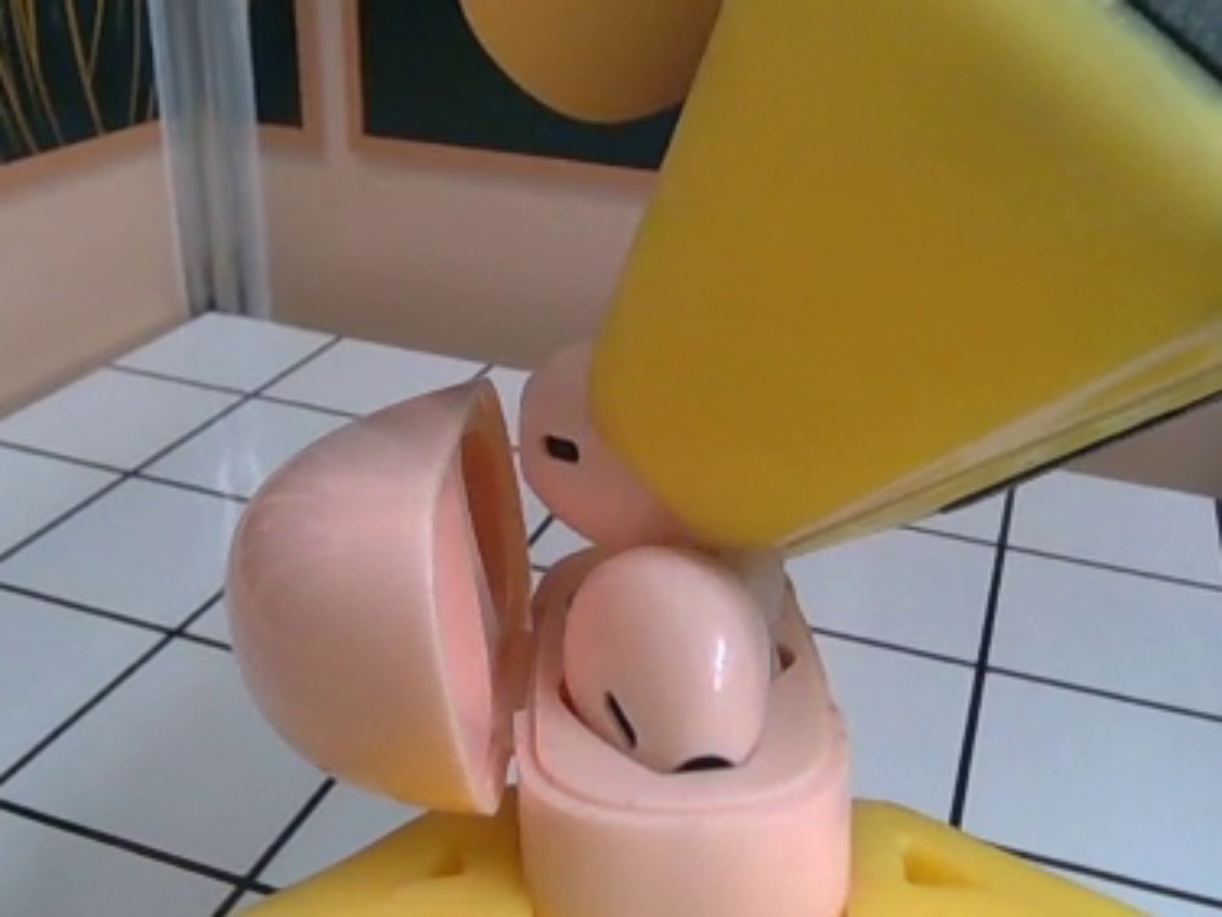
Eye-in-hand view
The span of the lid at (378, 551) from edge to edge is 2.0 cm.
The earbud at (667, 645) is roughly 1.3 cm across.
